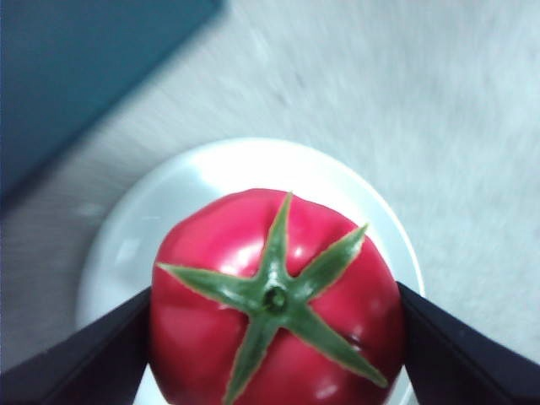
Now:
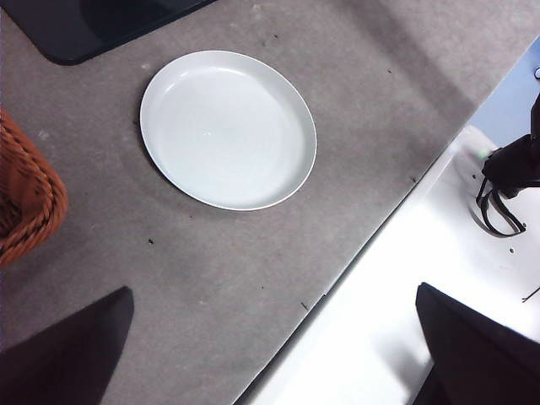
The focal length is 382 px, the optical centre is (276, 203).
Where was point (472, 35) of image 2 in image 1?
out of view
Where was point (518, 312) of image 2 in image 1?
out of view
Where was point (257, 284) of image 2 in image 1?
out of view
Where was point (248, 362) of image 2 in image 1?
out of view
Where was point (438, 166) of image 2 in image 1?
out of view
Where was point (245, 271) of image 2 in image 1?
out of view
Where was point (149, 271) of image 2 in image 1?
out of view
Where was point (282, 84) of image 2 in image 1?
[330, 171]
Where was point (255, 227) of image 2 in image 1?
out of view
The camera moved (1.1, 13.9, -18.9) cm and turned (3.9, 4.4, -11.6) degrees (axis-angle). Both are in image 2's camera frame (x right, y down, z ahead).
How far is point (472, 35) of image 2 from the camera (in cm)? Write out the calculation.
In image 1: out of view, so can't triangulate
Depth by eye ~ 63.4 cm
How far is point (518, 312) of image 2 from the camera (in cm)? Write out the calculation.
In image 1: out of view, so can't triangulate
Depth by eye ~ 46.6 cm
